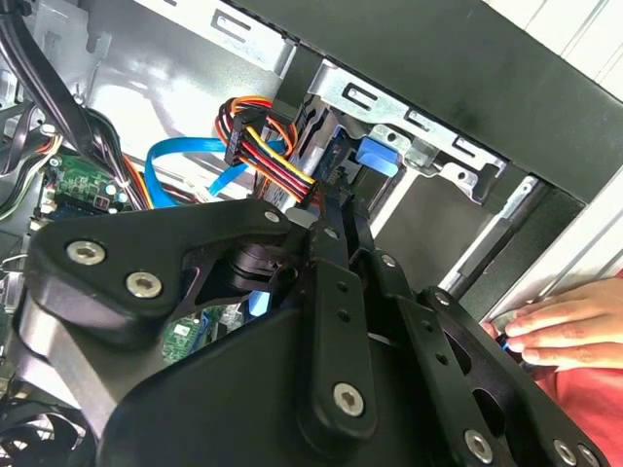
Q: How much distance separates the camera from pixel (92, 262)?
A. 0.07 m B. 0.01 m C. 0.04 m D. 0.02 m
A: A.
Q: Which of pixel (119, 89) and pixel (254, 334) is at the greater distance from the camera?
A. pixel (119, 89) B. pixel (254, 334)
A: A.
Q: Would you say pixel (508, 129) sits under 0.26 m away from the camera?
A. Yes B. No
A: A.
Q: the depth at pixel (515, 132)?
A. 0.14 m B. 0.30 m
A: A.
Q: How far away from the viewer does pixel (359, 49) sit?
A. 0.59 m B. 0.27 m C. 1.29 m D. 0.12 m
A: D.
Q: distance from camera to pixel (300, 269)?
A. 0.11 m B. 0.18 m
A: A.
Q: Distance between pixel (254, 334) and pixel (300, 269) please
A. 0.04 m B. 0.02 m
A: A.
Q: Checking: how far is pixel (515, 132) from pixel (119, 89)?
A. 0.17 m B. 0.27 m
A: B.
